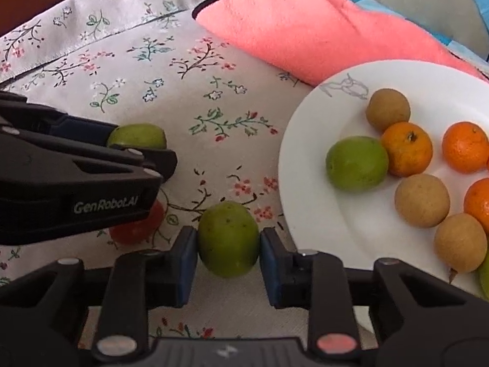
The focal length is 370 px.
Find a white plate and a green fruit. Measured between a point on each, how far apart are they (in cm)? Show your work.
White plate: at (360, 228), depth ≈ 18.1 cm
Green fruit: at (357, 162), depth ≈ 18.0 cm
Gap in the image plane ≈ 3.4 cm
Depth gap = 18.1 - 18.0 = 0.1 cm
Straight-line distance = √(gap in the image plane² + depth gap²) = √(3.4² + 0.1²) = 3.4 cm
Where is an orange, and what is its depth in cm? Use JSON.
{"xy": [466, 144], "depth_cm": 18.4}
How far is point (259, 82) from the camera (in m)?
0.275
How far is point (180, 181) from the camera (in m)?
0.216
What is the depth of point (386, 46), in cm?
26.0
